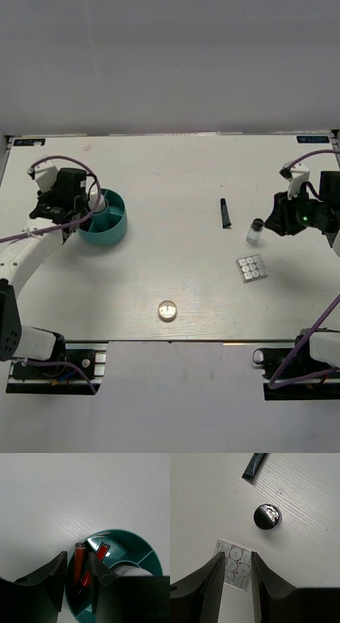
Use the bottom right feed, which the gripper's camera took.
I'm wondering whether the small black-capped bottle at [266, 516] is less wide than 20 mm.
nope
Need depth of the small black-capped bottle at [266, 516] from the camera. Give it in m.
0.205 m
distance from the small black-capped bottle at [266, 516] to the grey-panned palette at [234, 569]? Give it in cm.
12.8 cm
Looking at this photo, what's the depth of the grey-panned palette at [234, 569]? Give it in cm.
29.9 cm
